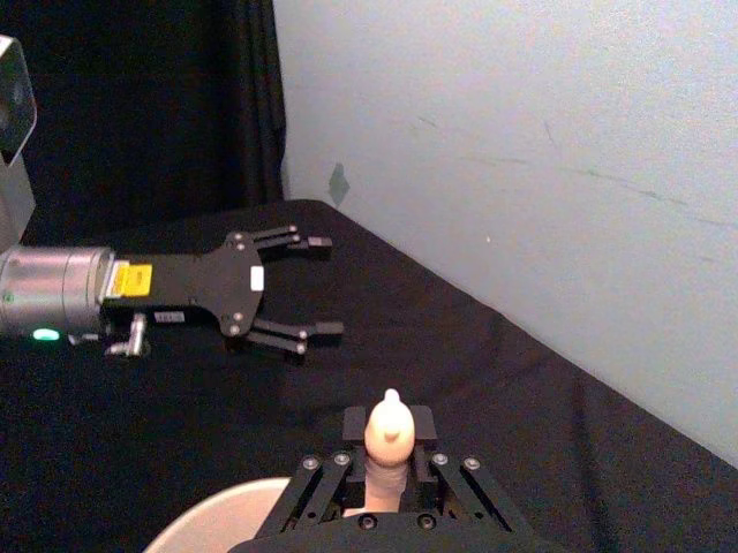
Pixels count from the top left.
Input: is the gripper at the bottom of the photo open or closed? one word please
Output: closed
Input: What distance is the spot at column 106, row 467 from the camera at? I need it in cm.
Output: 32.9
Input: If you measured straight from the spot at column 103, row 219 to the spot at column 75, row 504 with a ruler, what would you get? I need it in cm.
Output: 62.6
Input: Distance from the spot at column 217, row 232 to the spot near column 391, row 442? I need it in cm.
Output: 60.8
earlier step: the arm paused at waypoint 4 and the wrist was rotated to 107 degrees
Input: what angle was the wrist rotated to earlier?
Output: the wrist was rotated to 107 degrees.
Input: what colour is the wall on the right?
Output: light grey
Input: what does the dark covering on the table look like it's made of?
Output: black fabric
